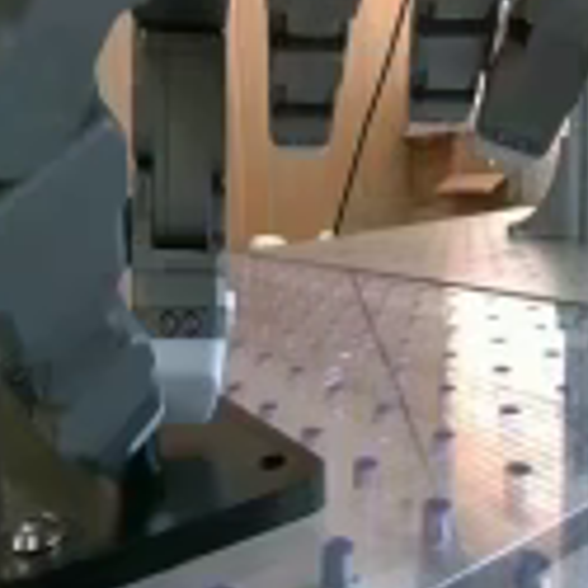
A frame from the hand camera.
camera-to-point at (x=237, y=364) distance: 241 mm
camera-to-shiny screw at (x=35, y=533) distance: 114 mm
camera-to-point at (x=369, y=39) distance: 3318 mm
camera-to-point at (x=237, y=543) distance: 123 mm
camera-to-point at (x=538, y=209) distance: 512 mm
